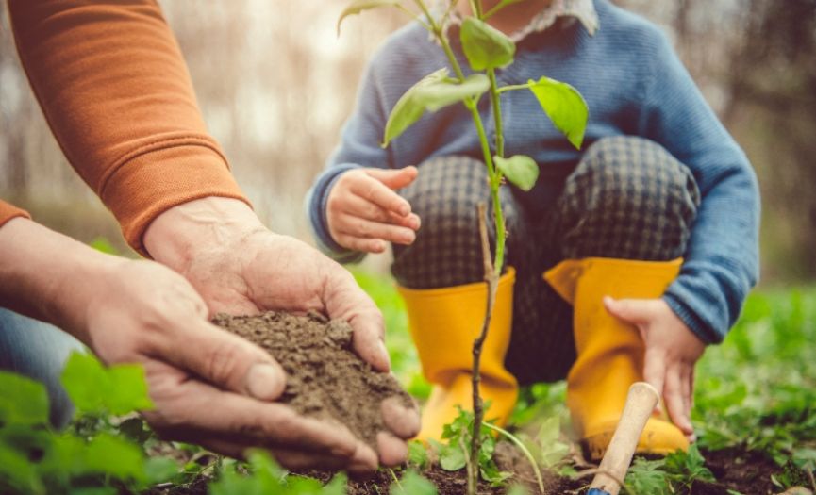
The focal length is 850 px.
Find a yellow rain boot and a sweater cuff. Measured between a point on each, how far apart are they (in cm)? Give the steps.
Yellow rain boot: at (610, 348), depth ≈ 83.0 cm
Sweater cuff: at (165, 185), depth ≈ 69.3 cm
Offset across the image ≈ 42.0 cm
Depth offset = 83.0 - 69.3 = 13.7 cm
Total distance = sqrt(offset across the image^2 + depth offset^2) = sqrt(42.0^2 + 13.7^2) = 44.2 cm
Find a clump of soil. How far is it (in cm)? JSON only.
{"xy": [321, 370], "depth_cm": 58.2}
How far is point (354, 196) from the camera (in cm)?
79.9
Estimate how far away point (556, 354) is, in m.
0.970
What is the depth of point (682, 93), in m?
0.928
